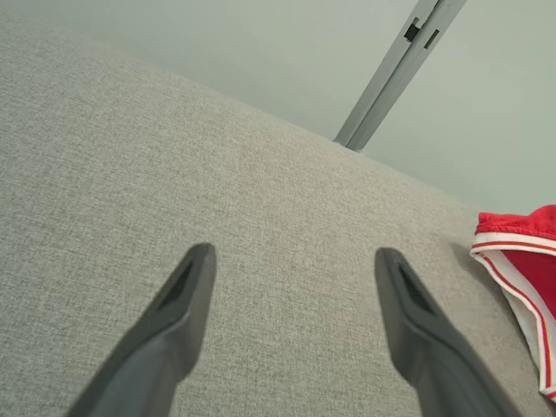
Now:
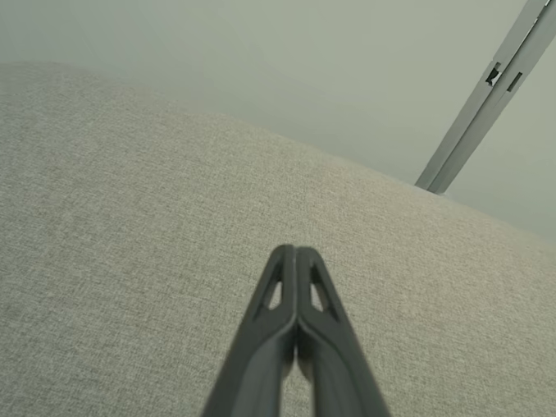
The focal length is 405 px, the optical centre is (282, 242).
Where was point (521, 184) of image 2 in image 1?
[433, 142]
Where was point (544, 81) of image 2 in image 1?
[458, 40]
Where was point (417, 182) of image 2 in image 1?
[336, 138]
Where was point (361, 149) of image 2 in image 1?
[280, 101]
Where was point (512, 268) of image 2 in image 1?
[410, 221]
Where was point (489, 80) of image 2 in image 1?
[408, 36]
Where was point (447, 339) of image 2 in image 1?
[337, 288]
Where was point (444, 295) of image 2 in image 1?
[340, 245]
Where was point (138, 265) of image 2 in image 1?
out of view
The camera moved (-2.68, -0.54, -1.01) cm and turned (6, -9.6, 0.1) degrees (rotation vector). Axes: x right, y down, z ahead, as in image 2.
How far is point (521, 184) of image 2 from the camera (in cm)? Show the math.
Match in image 1: (433, 142)
Lens distortion: small
Corrected for the turn = (433, 142) rotated by (-6, 9.6, -0.1) degrees = (512, 180)
Disparity in x = 512 - 521 = -9 px, too small to triangulate
Estimated depth ≈ 77.0 cm
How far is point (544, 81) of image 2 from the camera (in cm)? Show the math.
Match in image 1: (458, 40)
Lens distortion: too large to triangulate
Estimated depth ≈ 65.5 cm
